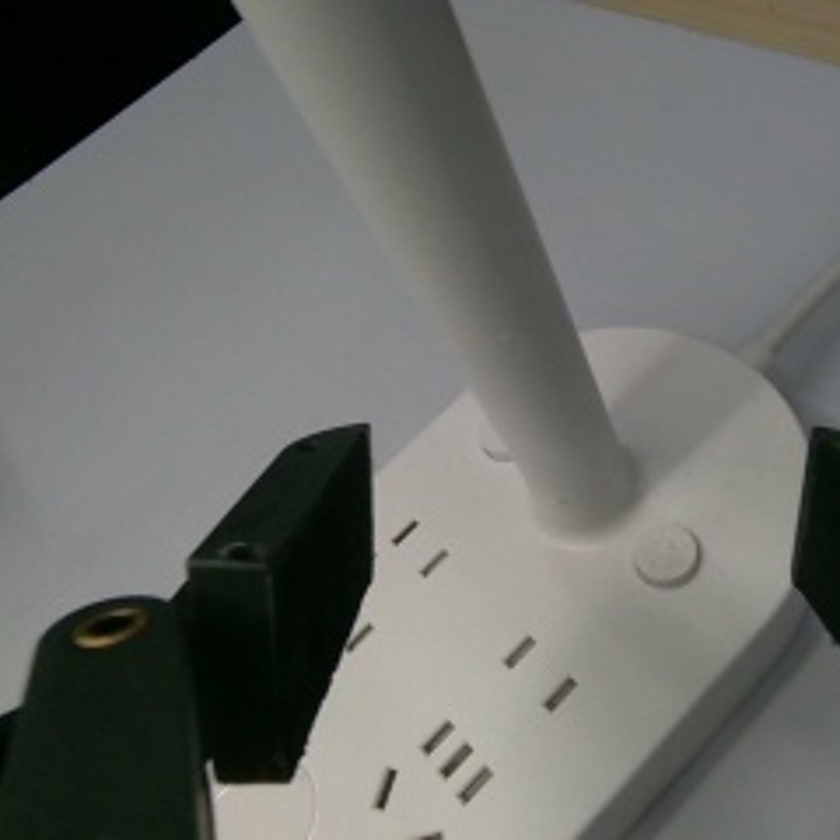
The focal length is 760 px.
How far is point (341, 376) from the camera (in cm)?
27.4
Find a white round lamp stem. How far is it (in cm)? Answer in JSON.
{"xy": [470, 264], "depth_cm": 10.9}
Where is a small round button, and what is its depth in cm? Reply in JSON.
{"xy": [666, 554], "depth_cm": 16.3}
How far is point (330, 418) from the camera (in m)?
0.264
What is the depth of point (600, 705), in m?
0.152
